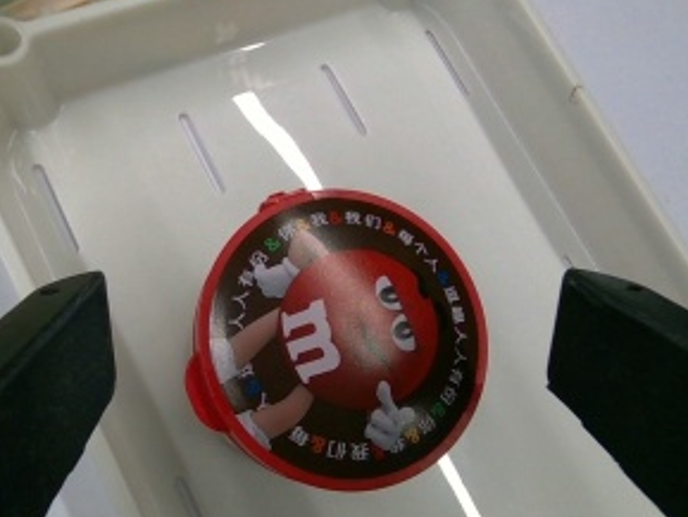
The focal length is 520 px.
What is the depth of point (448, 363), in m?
0.112
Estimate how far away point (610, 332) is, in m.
0.080
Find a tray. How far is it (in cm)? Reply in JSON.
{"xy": [224, 89], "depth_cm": 20.4}
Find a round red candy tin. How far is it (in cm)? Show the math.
Location: (336, 368)
Opposite edges: (209, 275), (475, 408)
Span in pixels = sqrt((475 - 209)**2 + (408 - 275)**2) = 297 px
Real span ~ 6.4 cm
Distance from the camera = focal length * real span / span in pixels = 520 * 6.4 / 297 = 11.2 cm
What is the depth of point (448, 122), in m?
0.223
